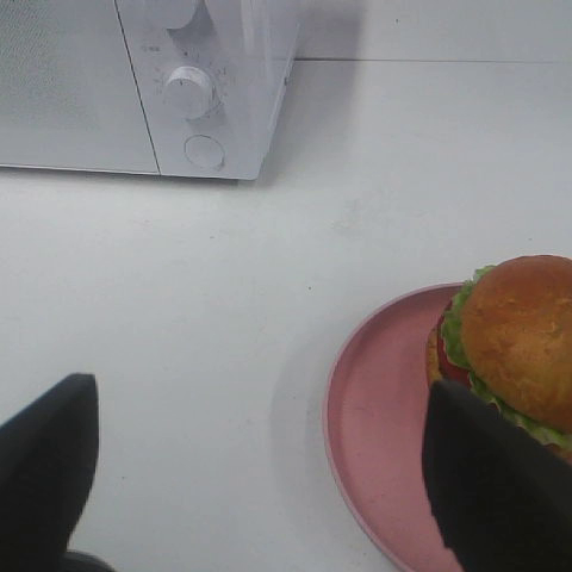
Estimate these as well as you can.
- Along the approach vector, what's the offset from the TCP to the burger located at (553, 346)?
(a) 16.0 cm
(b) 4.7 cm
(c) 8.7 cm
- (a)
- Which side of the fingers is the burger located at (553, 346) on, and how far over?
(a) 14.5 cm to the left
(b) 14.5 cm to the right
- (b)
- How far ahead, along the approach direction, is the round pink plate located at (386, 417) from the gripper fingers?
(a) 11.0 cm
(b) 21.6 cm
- (b)
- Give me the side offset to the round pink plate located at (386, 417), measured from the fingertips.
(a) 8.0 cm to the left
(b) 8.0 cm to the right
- (b)
